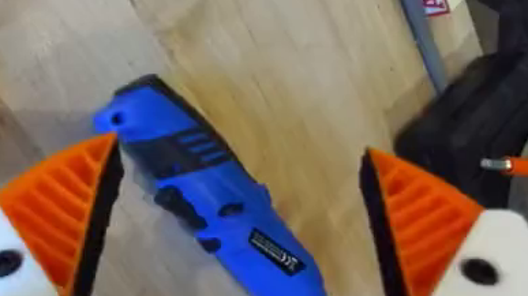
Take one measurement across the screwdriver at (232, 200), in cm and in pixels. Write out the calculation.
True size ≈ 4.8 cm
Endpoints: (193, 236), (255, 181)
Size in the image = √((255 − 193)² + (236 − 181)²) = 83 px
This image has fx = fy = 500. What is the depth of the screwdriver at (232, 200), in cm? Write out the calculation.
Depth = focal length × true size ÷ size in the image = 500 × 4.8 ÷ 83 = 28.9 cm
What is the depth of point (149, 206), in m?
0.296
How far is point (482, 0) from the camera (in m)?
2.198
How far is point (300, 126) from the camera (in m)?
0.367
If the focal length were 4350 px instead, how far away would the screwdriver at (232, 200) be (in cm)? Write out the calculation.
Depth = focal length × true size ÷ size in the image = 4350 × 4.8 ÷ 83 = 251.6 cm
